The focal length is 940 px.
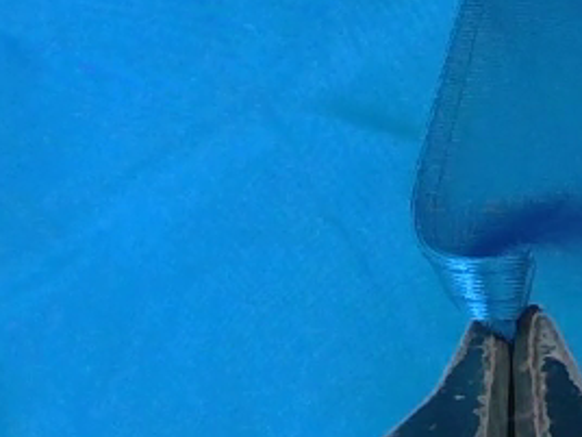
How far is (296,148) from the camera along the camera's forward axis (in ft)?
1.042

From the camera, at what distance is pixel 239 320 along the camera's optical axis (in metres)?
0.324

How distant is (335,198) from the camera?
0.311 metres

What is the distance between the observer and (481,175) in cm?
28.6

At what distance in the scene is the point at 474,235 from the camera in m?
0.284

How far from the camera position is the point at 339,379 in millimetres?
307

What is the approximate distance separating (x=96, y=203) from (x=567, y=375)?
261 millimetres

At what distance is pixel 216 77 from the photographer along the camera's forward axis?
1.090 ft

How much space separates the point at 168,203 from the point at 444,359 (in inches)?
4.33

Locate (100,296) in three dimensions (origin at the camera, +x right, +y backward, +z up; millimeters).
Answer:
(-62, -348, -27)

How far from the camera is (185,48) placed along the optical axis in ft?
1.108

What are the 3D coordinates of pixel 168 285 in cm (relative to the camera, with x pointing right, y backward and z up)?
(-3.9, -33.7, -2.3)

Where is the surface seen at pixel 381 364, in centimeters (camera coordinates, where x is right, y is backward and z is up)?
(2.9, -30.1, -4.7)

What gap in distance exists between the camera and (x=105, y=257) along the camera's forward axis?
34.8cm

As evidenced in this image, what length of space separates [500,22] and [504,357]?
0.190 meters
